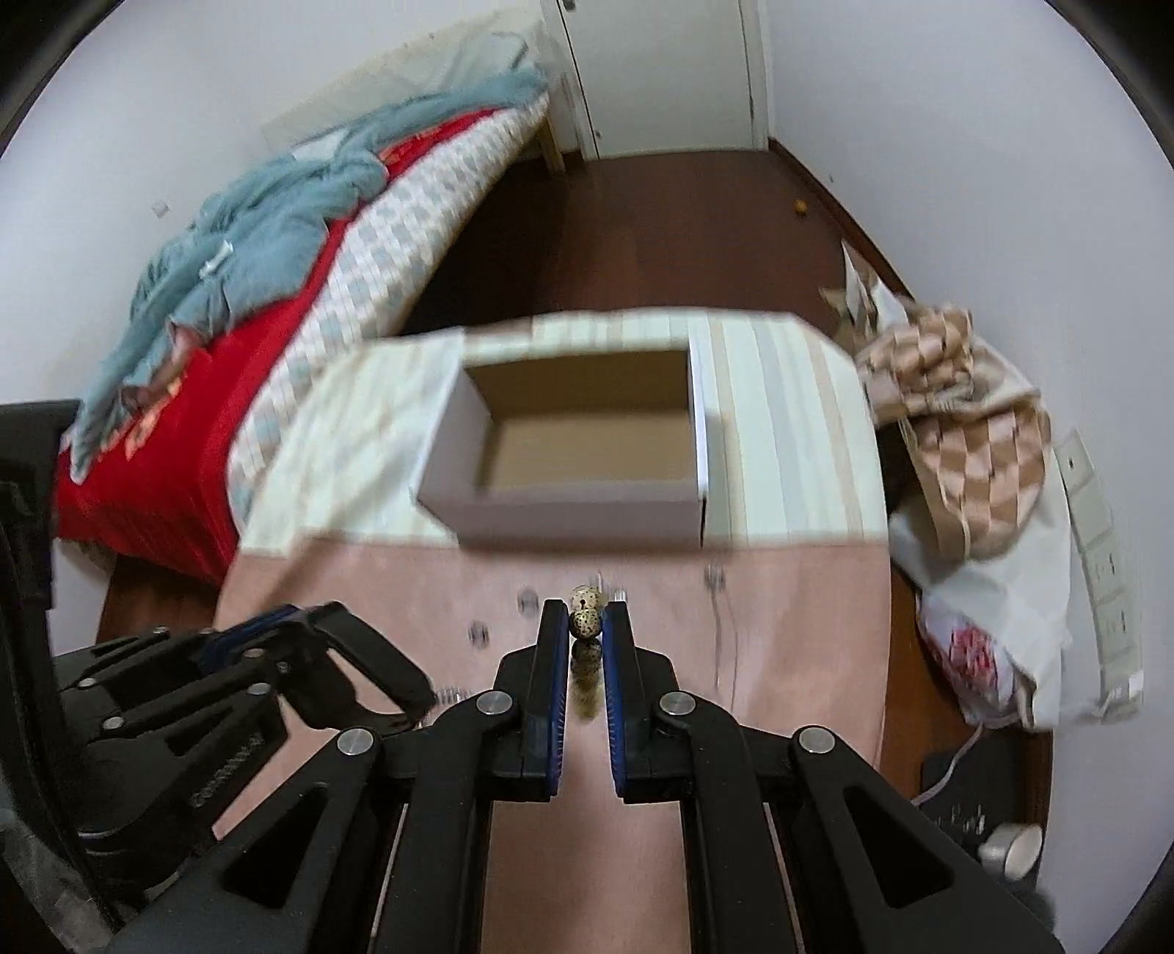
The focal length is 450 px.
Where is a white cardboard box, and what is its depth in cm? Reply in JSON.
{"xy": [552, 452], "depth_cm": 35.4}
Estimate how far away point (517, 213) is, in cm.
157.7
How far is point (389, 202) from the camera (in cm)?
71.2
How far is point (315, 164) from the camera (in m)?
0.721
